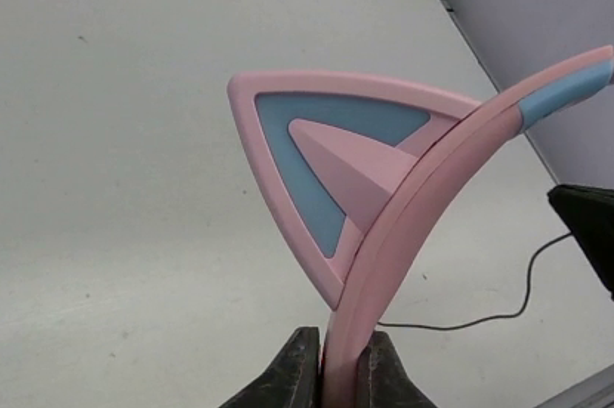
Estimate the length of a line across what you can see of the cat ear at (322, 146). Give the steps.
Real size ≈ 4.0 cm
Edges: (231, 83), (391, 195)
Size in the image = √((391 - 231)² + (195 - 83)²) = 195 px
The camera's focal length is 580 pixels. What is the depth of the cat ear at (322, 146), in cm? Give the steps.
Distance = focal length · real size / size in the image = 580 · 4.0 / 195 = 11.9 cm
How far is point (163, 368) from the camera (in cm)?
47.8
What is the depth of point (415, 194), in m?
0.119
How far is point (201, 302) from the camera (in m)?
0.521
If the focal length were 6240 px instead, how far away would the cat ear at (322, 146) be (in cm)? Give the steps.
Distance = focal length · real size / size in the image = 6240 · 4.0 / 195 = 128.0 cm
